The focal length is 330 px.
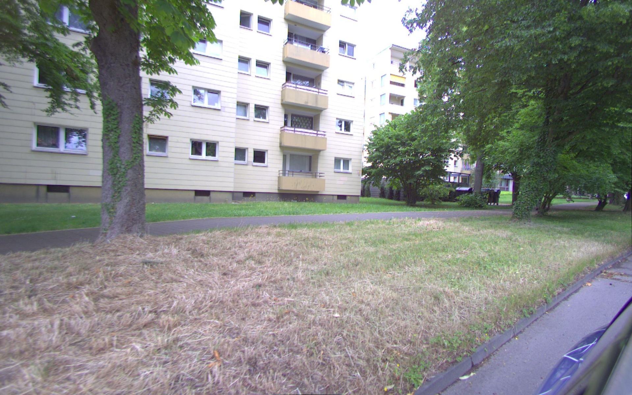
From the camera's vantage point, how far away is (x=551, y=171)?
13.5 metres

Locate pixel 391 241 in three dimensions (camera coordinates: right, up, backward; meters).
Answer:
(1.64, -0.94, -6.71)

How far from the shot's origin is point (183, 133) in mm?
16710

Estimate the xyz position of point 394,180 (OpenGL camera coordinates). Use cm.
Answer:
(659, 100, -2602)

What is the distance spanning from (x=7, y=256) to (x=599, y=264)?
1016 centimetres

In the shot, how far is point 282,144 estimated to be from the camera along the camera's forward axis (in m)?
20.7

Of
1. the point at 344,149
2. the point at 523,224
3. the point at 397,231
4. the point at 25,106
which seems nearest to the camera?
the point at 397,231

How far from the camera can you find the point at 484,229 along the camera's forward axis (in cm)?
944

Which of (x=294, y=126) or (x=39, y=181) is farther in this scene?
(x=294, y=126)

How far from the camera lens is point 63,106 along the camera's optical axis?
9.74 meters

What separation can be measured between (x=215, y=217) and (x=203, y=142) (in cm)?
765

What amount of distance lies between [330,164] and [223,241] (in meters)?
17.2

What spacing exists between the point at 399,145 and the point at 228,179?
10.7 meters

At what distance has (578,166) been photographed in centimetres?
1433

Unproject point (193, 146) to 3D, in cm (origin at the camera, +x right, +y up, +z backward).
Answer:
(-734, 281, -2032)

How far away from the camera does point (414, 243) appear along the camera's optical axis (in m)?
6.38

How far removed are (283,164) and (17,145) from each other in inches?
526

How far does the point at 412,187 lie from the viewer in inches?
919

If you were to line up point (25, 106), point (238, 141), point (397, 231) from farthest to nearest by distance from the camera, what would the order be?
1. point (238, 141)
2. point (25, 106)
3. point (397, 231)

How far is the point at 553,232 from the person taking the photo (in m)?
9.33

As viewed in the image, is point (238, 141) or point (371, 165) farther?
point (371, 165)

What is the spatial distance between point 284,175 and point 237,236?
1395 cm

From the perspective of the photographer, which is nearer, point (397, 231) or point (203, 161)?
point (397, 231)
